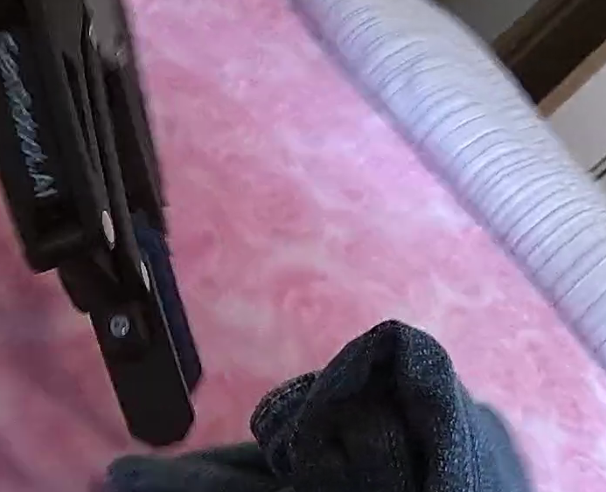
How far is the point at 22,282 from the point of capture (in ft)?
0.663

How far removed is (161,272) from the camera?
0.560ft

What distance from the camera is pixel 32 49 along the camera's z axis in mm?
127

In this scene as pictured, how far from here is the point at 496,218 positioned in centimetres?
71.5

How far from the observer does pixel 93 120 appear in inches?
5.88

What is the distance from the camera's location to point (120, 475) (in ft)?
0.542

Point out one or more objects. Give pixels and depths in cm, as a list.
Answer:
- jeans [390,480]: 9.9 cm
